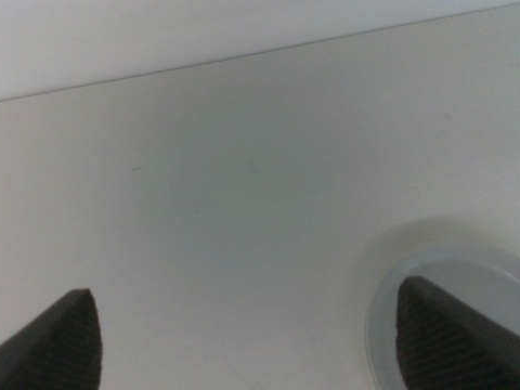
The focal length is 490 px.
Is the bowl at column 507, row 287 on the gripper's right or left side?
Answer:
Right
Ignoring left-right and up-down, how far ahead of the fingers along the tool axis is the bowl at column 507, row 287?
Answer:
27.6 centimeters
